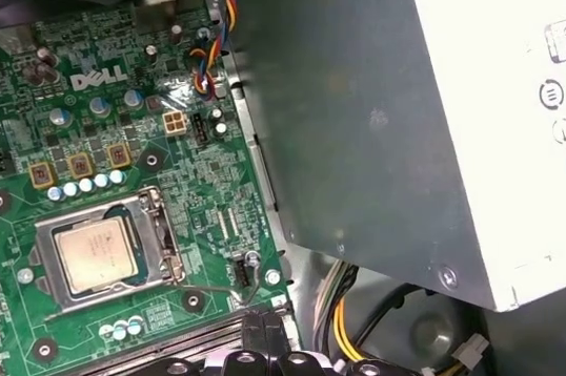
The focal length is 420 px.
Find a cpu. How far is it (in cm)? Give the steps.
Location: (99, 254)
Edges: (63, 265), (129, 244)
Size in the image = sqrt((129 - 63)^2 + (265 - 244)^2) = 69 px
Real size: about 3.3 cm
Depth = focal length * real size / size in the image = 420 * 3.3 / 69 = 20.1 cm
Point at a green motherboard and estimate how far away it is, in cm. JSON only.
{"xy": [3, 97], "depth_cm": 19.8}
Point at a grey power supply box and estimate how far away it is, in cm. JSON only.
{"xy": [382, 119], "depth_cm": 10.7}
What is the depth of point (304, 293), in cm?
23.7
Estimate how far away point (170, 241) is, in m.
0.210
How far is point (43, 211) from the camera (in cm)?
20.2
